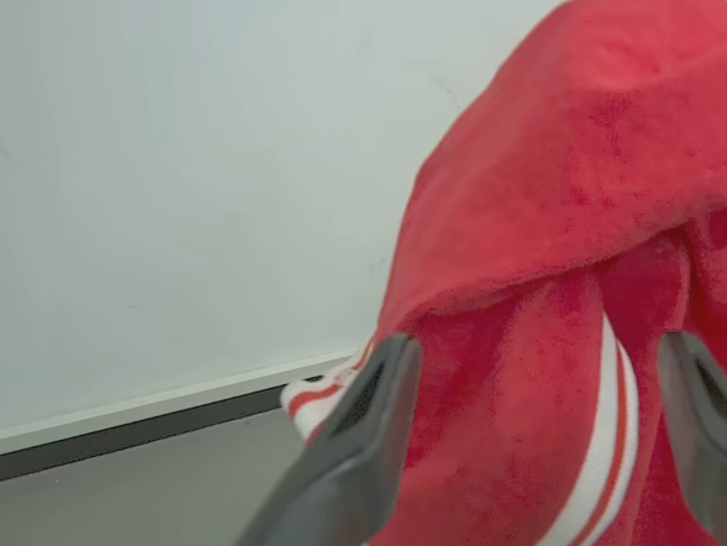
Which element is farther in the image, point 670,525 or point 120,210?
point 120,210

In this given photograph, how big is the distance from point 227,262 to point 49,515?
334 mm

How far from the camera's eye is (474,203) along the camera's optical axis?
11.8cm

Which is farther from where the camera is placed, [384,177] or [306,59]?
[384,177]

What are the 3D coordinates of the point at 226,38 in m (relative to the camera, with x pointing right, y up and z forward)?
(-0.124, 0.222, 0.633)

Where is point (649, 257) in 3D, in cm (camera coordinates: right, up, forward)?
(6.1, 0.4, 12.1)

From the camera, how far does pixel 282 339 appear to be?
83.2cm

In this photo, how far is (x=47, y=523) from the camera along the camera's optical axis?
2.398 feet

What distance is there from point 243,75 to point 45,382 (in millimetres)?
392

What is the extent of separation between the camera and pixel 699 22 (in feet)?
0.381

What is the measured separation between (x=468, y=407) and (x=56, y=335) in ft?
2.244

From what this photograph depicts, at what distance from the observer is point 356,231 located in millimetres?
795

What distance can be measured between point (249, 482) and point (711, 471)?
0.767 metres

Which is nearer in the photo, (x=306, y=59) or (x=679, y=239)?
(x=679, y=239)

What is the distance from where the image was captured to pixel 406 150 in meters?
0.763

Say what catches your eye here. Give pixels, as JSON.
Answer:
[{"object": "garment", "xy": [584, 201]}]

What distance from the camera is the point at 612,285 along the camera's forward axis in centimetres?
12.3

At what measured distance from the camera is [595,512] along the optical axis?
0.115 m
